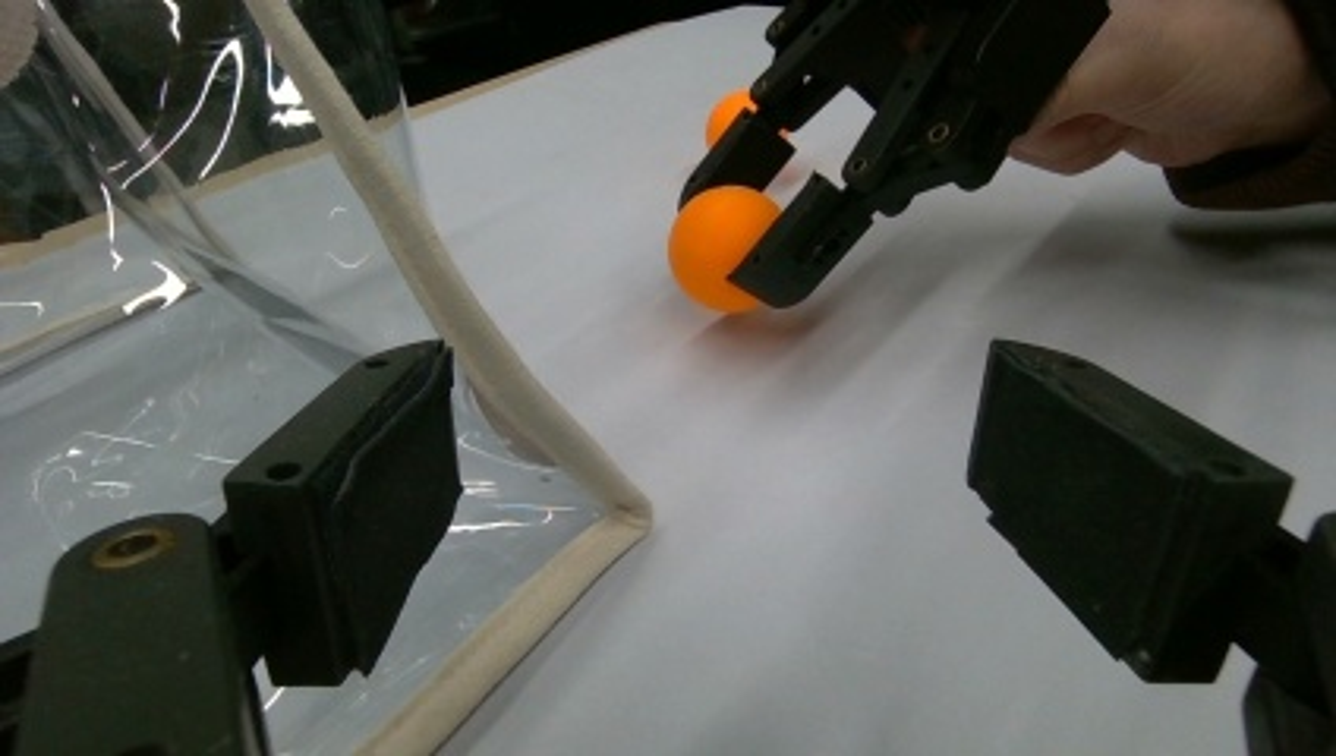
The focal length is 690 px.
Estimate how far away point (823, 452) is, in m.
0.20
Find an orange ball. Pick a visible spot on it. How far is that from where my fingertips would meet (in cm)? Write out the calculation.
Where the fingertips would meet: at (729, 390), depth ≈ 11.2 cm
Orange ball: at (719, 225), depth ≈ 20.8 cm
Forward = object depth - fingertip depth = 20.8 - 11.2 = 9.6 cm
Right of the fingertips ≈ 0.6 cm
Down from the fingertips ≈ -4.9 cm
Total distance = sqrt(forward^2 + right^2 + down^2) = sqrt(9.6^2 + 0.6^2 + (-4.9)^2) = 10.8 cm
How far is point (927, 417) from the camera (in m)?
0.20
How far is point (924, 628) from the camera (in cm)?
15.2
